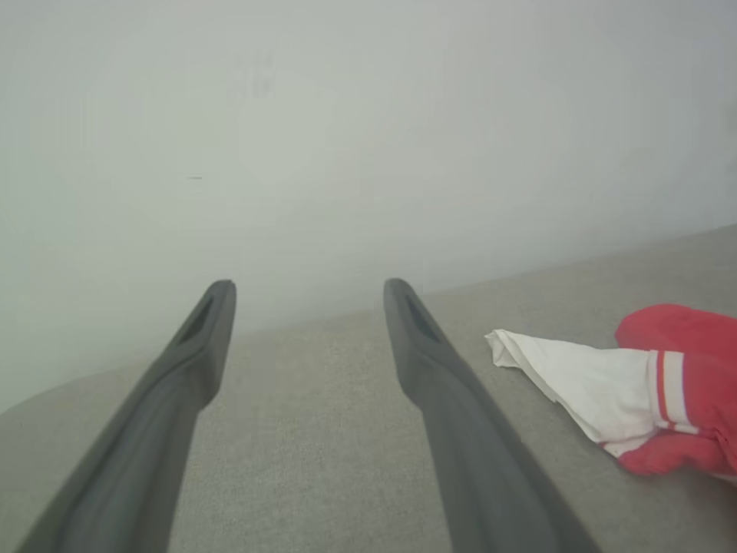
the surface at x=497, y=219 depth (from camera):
60.3 centimeters
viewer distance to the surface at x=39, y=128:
39.7 centimeters
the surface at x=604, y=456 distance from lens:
24.9 centimeters
